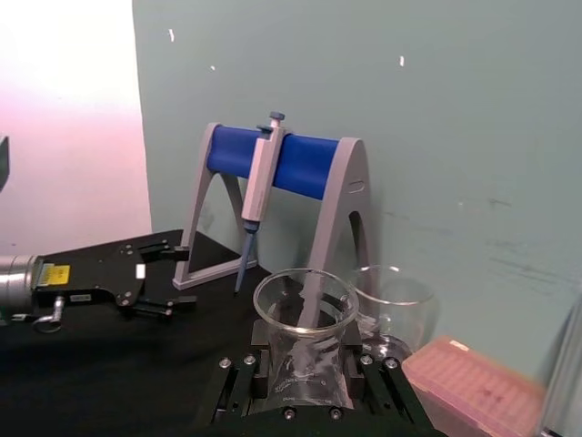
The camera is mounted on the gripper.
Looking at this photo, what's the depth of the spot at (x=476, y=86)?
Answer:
14.1 in
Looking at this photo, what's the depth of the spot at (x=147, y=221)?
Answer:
43.6 in
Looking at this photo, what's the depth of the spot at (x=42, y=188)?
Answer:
35.8 in
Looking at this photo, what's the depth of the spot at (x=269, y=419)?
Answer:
3.9 in
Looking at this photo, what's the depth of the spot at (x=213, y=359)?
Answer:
17.4 in
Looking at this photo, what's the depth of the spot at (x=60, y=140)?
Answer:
35.8 in
